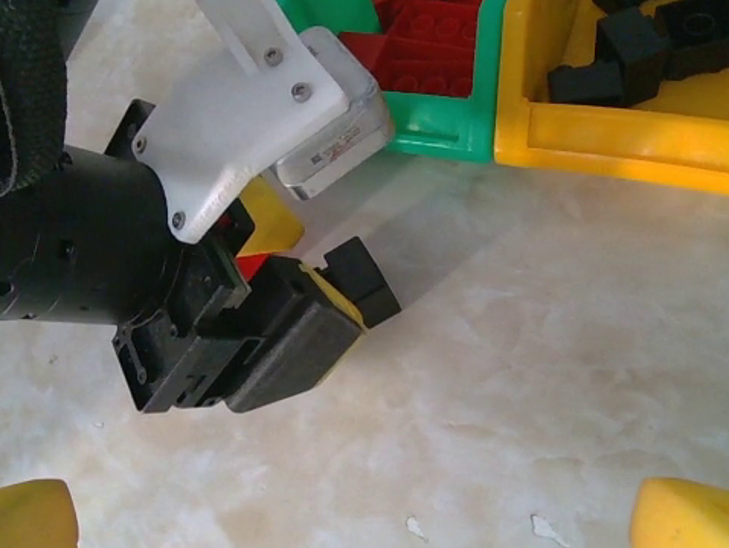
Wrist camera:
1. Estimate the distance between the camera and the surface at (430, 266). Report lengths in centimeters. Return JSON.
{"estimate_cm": 30.2}
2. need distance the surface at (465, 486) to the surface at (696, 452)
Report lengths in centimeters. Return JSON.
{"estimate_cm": 9.1}
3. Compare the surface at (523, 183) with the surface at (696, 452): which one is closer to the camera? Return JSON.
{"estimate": "surface at (696, 452)"}
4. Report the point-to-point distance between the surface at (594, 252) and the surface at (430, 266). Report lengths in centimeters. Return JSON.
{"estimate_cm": 7.7}
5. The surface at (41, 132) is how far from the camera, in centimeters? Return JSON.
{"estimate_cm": 13.2}
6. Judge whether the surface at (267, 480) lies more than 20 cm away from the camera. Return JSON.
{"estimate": true}
